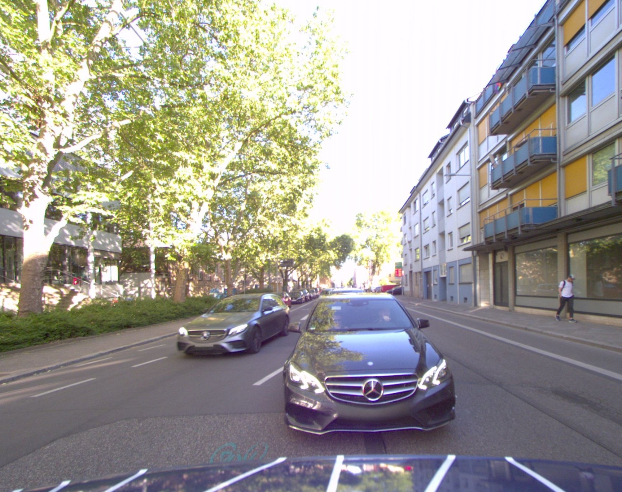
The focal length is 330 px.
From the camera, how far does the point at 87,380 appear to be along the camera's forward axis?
6.94m

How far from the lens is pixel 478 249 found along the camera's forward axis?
18310mm

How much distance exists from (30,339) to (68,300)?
1185 cm

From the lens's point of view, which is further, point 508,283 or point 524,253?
point 508,283

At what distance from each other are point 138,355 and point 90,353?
1445 mm

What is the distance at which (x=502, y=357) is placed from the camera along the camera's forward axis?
709 centimetres

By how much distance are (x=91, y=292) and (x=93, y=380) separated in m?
20.4

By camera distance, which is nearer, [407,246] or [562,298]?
[562,298]

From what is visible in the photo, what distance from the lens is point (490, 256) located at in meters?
18.5

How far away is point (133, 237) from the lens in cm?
4242

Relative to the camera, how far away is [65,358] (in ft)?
30.2

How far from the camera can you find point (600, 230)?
34.2 feet

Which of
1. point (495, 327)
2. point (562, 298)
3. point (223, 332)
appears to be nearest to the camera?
point (223, 332)

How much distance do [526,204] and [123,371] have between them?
17.0 m

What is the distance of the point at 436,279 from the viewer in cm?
3078

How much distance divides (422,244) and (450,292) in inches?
419

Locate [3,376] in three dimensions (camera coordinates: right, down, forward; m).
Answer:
(-6.57, 2.85, 7.43)

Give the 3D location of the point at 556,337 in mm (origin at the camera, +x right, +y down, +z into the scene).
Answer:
(7473, 2726, 9013)

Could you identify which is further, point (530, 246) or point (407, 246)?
point (407, 246)

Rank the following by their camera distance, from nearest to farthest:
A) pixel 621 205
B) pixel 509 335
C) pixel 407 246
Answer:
pixel 621 205 < pixel 509 335 < pixel 407 246

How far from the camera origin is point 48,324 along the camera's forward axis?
34.7 ft

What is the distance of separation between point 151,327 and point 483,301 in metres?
18.7

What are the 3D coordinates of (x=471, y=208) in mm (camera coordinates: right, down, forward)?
(10863, -2492, 21611)
